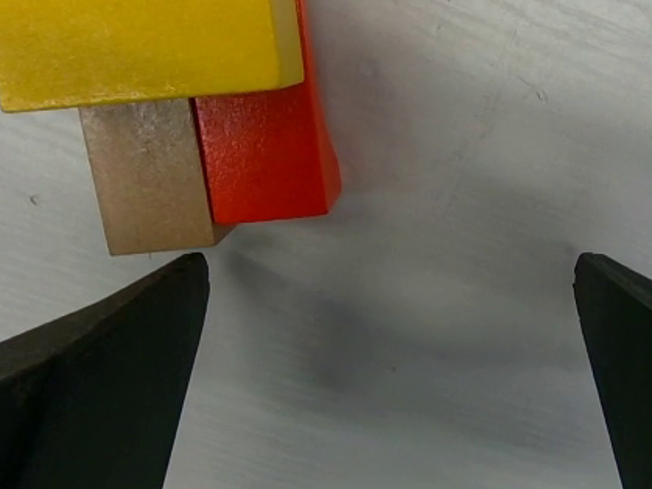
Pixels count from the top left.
Which of the red block near column 255, row 111 or the tan block near column 131, row 158 could be slid left, as the camera sees it, without getting any closer to the other?
A) the red block
B) the tan block
Answer: B)
Would 'it's to the right of the red block near column 255, row 111' be a correct hint for locating the tan block near column 131, row 158 in this photo?
A) no
B) yes
Answer: A)
If the image were displayed upside down on a monitor, which of the tan block near column 131, row 158 or the yellow block near column 131, row 22 would a viewer see further up the screen?
A) the yellow block
B) the tan block
Answer: B)
